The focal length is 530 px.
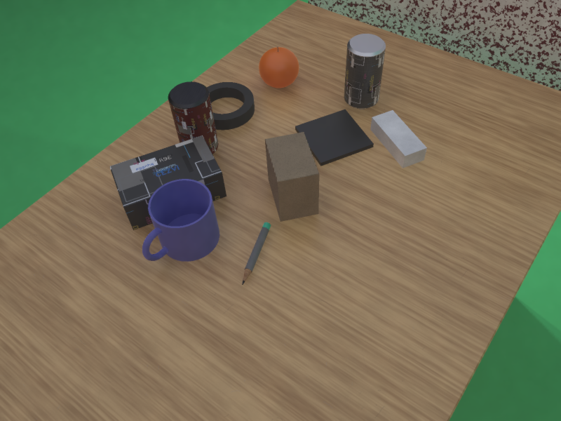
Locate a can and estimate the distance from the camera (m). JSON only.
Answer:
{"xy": [193, 113], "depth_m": 0.841}

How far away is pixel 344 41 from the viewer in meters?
1.13

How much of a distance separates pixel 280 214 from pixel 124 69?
182.7 cm

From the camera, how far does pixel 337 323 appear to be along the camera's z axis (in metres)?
0.72

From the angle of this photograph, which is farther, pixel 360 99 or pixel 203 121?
pixel 360 99

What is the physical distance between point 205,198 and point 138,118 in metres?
1.49

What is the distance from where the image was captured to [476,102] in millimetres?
988

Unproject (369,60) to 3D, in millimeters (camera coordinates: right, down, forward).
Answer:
(153, -256, 902)

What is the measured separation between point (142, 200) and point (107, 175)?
0.15m

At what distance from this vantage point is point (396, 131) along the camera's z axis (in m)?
0.91

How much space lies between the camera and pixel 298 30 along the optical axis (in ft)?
3.81

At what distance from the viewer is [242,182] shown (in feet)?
2.91

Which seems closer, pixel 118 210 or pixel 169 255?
pixel 169 255

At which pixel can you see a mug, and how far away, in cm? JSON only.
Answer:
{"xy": [181, 211], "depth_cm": 83.5}

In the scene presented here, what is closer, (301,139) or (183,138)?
(301,139)

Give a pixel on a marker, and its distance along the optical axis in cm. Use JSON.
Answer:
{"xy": [256, 250], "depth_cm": 78.4}

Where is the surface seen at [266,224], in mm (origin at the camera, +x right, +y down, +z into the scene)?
(-22, 21, 814)

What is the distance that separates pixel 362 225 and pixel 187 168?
288 mm

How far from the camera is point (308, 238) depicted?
0.81m

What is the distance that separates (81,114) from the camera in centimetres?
219.3
